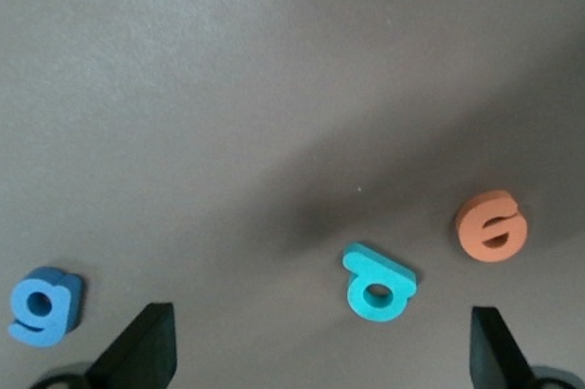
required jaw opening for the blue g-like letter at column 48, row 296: 2.6 cm
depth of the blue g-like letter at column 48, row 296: 20.3 cm
